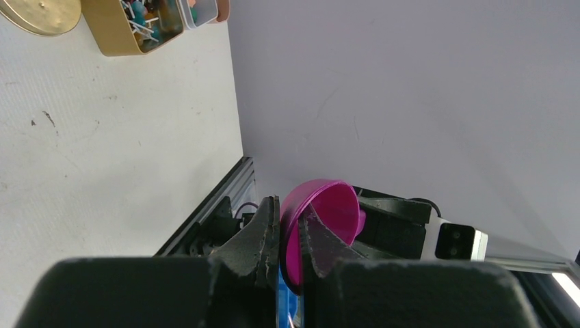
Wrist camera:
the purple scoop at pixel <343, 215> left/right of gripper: Right
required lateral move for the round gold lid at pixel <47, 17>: Left
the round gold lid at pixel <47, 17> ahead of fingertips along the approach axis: 192 mm
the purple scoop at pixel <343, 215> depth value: 155 mm
